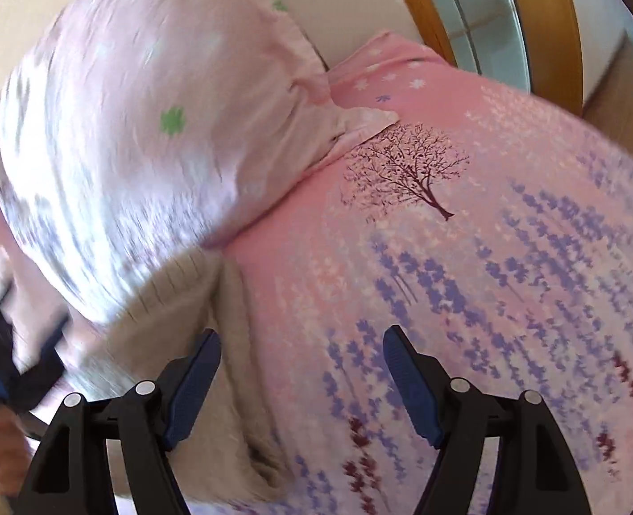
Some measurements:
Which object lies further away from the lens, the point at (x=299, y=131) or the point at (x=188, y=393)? point at (x=299, y=131)
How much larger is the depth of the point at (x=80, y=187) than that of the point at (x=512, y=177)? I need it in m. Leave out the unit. 0.031
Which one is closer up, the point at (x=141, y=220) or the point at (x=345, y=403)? point at (x=345, y=403)
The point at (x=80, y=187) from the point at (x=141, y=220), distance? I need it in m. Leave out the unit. 0.077
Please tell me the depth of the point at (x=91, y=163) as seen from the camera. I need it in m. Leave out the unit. 0.177
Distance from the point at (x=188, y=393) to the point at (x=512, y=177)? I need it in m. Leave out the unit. 0.223
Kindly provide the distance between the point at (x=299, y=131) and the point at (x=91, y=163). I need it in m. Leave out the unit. 0.203
